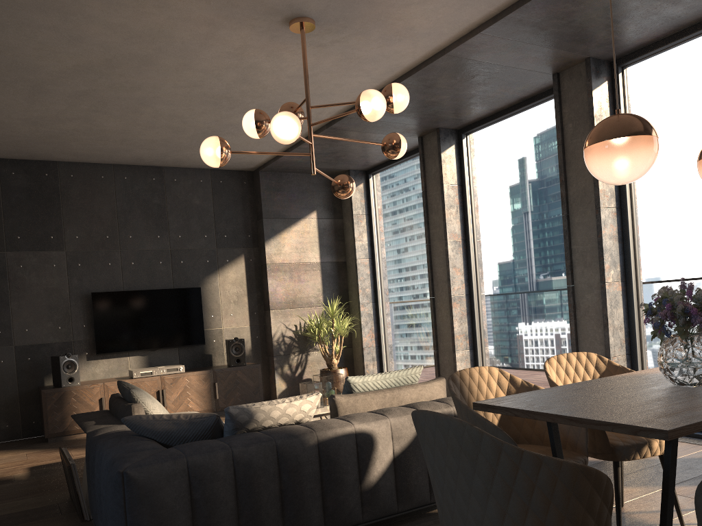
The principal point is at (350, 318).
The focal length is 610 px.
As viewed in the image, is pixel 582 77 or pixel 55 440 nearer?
pixel 582 77

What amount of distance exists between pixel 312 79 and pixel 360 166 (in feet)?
10.0

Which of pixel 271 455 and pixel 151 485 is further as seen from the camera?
pixel 271 455

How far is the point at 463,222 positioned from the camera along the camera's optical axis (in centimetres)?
661

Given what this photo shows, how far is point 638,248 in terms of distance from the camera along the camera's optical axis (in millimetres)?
4903

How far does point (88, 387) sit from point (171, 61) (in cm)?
362

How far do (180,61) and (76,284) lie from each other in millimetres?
3427

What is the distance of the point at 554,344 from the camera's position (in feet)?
18.7

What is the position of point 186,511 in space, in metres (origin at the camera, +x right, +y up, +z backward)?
(-0.70, -0.82, -2.56)

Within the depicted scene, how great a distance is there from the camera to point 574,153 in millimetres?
5049

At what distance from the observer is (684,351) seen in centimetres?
221

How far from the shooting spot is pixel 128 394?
12.1 ft

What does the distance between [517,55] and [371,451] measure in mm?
3390

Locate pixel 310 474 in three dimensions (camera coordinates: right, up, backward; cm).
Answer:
(-19, -74, -285)

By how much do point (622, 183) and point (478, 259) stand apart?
4479 millimetres

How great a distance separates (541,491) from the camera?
64.2 inches

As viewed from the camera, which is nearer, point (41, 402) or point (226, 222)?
point (41, 402)

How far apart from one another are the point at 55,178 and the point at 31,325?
167 centimetres

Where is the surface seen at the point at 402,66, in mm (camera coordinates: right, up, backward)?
(414, 2021, -4845)

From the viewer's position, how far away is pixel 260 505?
2717 mm

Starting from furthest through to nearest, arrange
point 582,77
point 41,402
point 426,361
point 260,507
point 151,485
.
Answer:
point 426,361 > point 41,402 > point 582,77 > point 260,507 > point 151,485

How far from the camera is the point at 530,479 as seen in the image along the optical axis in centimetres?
162

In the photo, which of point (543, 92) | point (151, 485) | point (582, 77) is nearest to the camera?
point (151, 485)
